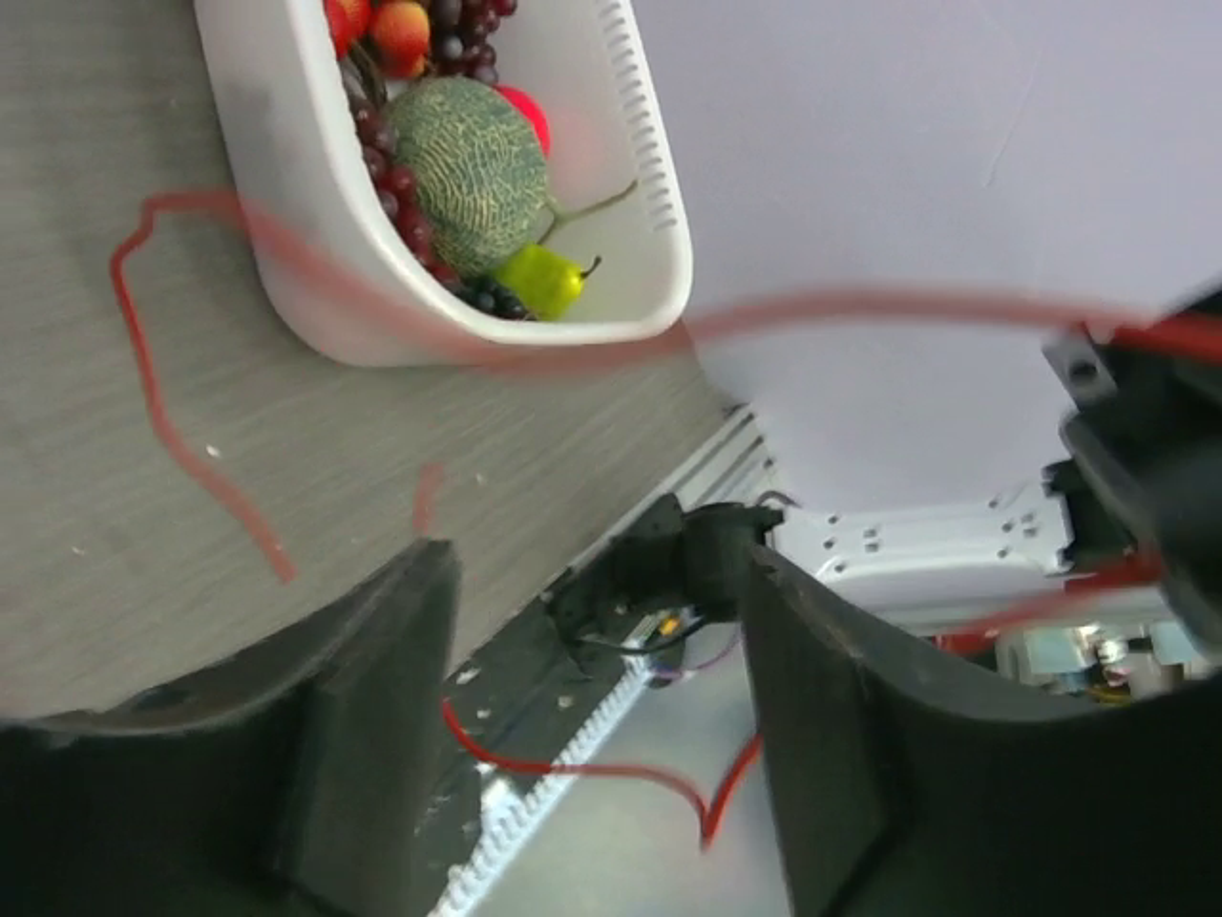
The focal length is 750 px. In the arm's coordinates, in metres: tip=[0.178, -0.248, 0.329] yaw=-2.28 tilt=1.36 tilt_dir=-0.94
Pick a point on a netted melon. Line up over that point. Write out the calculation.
Netted melon: pixel (472, 153)
Where the gripper would land: (101, 671)
Offset right in the picture ≈ 0.089 m
Offset up in the picture ≈ 0.290 m
Picture right, in the arm's axes = (cos(yaw), sin(yaw)) = (cos(-2.28), sin(-2.28)) = (-0.651, -0.759)
Picture up, in the arm's axes = (-sin(yaw), cos(yaw)) = (0.759, -0.651)
Move = offset right × picture right + offset up × picture up = 0.089 × (-0.651, -0.759) + 0.290 × (0.759, -0.651) = (0.162, -0.256) m
New position = tip + move = (0.178, -0.248) + (0.162, -0.256) = (0.340, -0.504) m
Length of the move = √(0.162² + (-0.256)²) = 0.303 m
Lined up to begin with (within 0.02 m)? 0.303 ≥ 0.02, so no
